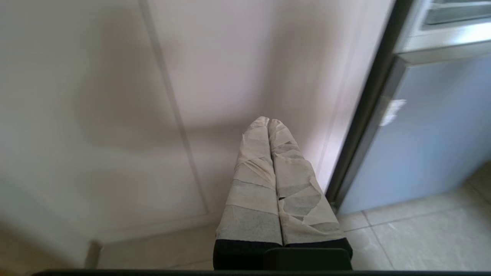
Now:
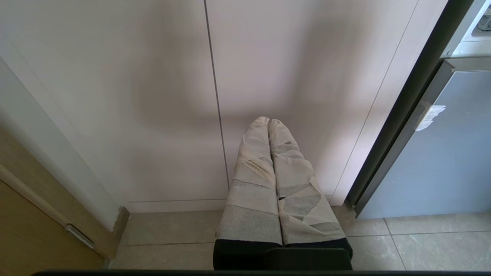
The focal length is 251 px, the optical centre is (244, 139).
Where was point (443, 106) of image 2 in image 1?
[404, 100]
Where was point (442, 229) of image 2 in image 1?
[416, 212]
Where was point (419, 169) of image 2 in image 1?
[389, 161]
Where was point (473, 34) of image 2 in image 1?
[420, 29]
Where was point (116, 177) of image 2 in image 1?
[78, 211]
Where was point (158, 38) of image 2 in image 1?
[101, 61]
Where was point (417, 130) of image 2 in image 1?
[382, 125]
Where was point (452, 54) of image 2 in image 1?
[403, 49]
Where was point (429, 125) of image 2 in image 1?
[393, 119]
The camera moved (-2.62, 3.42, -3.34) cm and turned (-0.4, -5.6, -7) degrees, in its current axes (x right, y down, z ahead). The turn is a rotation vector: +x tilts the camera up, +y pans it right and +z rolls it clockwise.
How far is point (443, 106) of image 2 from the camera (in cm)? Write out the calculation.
In image 1: (404, 100)
Lens distortion: small
With the camera's turn undone = (404, 100) rotated by (0.4, 5.6, 7) degrees = (445, 118)
Parallax in y = 118 - 106 = 12 px
Pixels from centre = 118 - 139 = -21 px
Depth = (focal length * move down - pixels from centre * move ahead) / parallax = (251 * 3.42 - (-21) * (-3.34)) / 12 = (858.42 - 70.14) / 12 = 788.28 / 12 = 65.7 cm
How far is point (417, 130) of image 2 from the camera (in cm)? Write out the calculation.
In image 1: (382, 125)
Lens distortion: small
With the camera's turn undone = (382, 125) rotated by (0.4, 5.6, 7) degrees = (417, 142)
Parallax in y = 142 - 130 = 12 px
Pixels from centre = 142 - 139 = 3 px
Depth = (focal length * move down - pixels from centre * move ahead) / parallax = (251 * 3.42 - 3 * (-3.34)) / 12 = (858.42 - (-10.02)) / 12 = 868.44 / 12 = 72.4 cm
